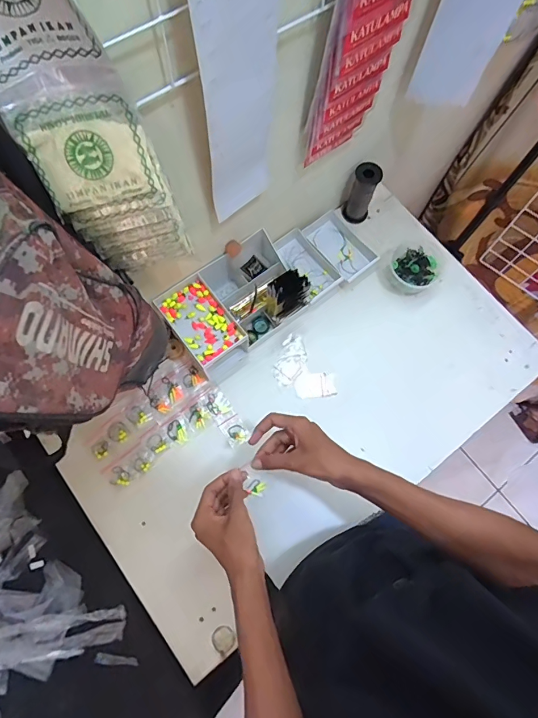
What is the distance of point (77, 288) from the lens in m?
0.35

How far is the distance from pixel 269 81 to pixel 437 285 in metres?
0.53

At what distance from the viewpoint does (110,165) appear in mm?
356

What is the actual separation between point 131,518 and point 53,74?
1.966 feet

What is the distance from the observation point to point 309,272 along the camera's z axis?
0.82 m

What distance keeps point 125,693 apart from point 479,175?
1.27 meters

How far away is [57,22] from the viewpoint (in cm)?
27.5

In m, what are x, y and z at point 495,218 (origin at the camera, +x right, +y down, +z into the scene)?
(0.598, -0.369, 1.108)

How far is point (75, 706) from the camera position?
0.58 m

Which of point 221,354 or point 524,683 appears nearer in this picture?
point 524,683

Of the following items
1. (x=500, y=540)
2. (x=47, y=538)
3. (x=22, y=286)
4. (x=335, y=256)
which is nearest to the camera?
(x=22, y=286)

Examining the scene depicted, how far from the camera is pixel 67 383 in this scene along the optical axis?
0.37 m

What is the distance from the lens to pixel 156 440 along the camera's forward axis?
2.323 feet

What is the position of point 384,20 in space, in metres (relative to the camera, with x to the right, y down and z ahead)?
(0.125, -0.366, 0.454)

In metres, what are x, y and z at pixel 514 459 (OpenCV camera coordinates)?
(0.852, 0.350, 1.459)

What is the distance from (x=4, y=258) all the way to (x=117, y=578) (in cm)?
55.3

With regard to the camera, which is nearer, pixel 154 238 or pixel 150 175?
pixel 150 175

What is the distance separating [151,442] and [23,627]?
0.31 m

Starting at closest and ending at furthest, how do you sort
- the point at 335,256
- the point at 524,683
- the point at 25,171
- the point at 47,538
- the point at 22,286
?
the point at 524,683 → the point at 22,286 → the point at 25,171 → the point at 47,538 → the point at 335,256

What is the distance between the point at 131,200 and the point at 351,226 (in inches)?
21.37

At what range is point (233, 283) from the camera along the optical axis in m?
0.79

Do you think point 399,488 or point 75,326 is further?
point 399,488

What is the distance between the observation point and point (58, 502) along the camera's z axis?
2.200 feet
